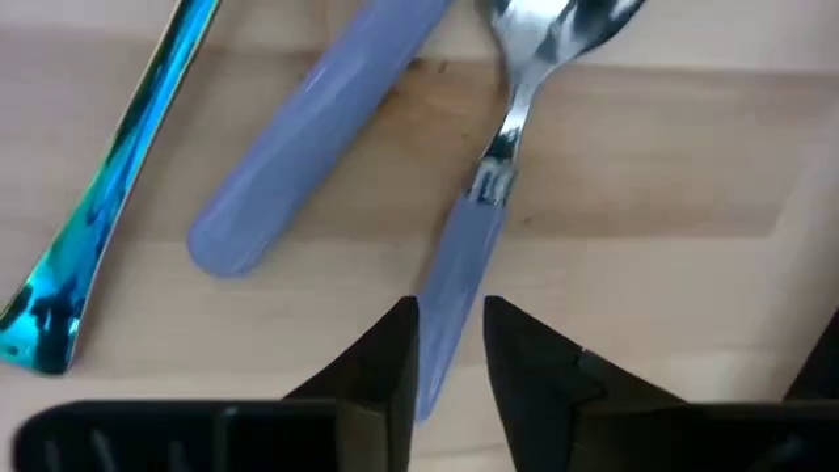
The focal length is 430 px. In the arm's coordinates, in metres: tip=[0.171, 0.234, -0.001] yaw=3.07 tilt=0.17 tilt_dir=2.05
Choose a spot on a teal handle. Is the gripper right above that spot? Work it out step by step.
Teal handle: pixel (119, 172)
Where the gripper would land: (453, 298)
Offset right in the picture ~ -0.075 m
Offset up in the picture ~ 0.037 m
Picture right, in the arm's axes = (cos(yaw), sin(yaw)) = (cos(3.07), sin(3.07)) = (-0.997, 0.072)
Picture up, in the arm's axes = (-sin(yaw), cos(yaw)) = (-0.072, -0.997)
Move = offset right * picture right + offset up * picture up = -0.075 * (-0.997, 0.072) + 0.037 * (-0.072, -0.997) = (0.072, -0.042) m
Target = tip + move = (0.171, 0.234) + (0.072, -0.042) = (0.243, 0.192) m
Length of the move = sqrt(0.072**2 + (-0.042)**2) = 0.083 m
Lined up (within 0.02 m)? 0.083 >= 0.02, so no
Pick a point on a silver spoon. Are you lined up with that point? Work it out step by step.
Silver spoon: pixel (488, 197)
Where the gripper would land: (453, 298)
Offset right in the picture ~ 0.008 m
Offset up in the picture ~ 0.027 m
Picture right, in the arm's axes = (cos(yaw), sin(yaw)) = (cos(3.07), sin(3.07)) = (-0.997, 0.072)
Picture up, in the arm's axes = (-sin(yaw), cos(yaw)) = (-0.072, -0.997)
Move = offset right * picture right + offset up * picture up = 0.008 * (-0.997, 0.072) + 0.027 * (-0.072, -0.997) = (-0.010, -0.026) m
Target = tip + move = (0.171, 0.234) + (-0.010, -0.026) = (0.161, 0.208) m
Length of the move = sqrt((-0.010)**2 + (-0.026)**2) = 0.028 m
Lined up (within 0.02 m)? 0.028 >= 0.02, so no
